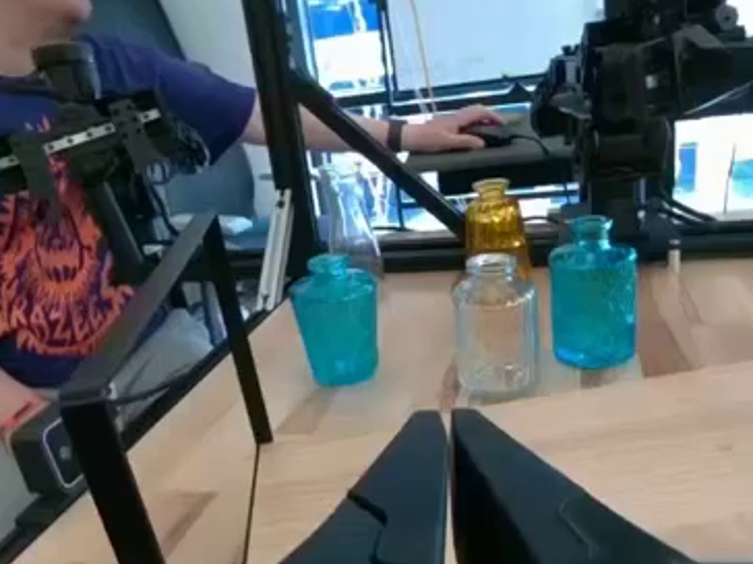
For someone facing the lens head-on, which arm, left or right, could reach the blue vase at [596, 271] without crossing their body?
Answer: left
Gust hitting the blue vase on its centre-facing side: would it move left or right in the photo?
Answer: right
